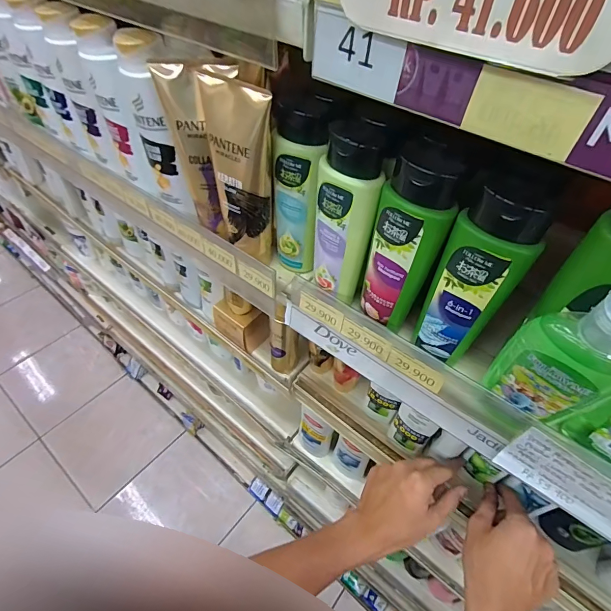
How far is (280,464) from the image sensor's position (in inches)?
36.55

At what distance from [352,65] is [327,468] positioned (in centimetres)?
71.2

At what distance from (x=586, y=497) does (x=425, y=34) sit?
33.6cm

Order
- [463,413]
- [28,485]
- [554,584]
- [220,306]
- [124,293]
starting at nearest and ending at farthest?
[463,413] → [554,584] → [220,306] → [124,293] → [28,485]

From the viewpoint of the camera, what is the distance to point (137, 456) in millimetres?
1545

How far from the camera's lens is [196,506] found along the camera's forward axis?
1.437m

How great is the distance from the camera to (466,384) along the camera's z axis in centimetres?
31.1

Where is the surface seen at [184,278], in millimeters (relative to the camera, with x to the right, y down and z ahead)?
(-197, -44, 605)

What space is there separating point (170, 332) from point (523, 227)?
0.906 metres

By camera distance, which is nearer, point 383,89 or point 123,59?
point 383,89

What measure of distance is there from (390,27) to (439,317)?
20.2 cm

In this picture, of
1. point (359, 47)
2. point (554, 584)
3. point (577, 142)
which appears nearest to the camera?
point (577, 142)

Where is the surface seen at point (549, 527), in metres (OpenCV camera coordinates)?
(0.291, 0.265, 0.443)

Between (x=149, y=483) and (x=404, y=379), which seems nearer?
(x=404, y=379)

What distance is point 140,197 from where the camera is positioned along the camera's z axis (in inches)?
18.16

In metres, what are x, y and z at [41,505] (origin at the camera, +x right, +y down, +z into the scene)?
(-1.006, 0.761, 1.413)

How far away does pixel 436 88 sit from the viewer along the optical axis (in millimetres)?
190

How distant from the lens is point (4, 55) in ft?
1.592

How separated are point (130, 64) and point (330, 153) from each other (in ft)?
0.678

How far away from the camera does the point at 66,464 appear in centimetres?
150.5

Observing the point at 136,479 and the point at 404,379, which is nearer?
the point at 404,379

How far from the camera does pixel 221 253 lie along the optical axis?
1.380 ft

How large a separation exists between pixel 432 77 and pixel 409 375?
23.5 centimetres
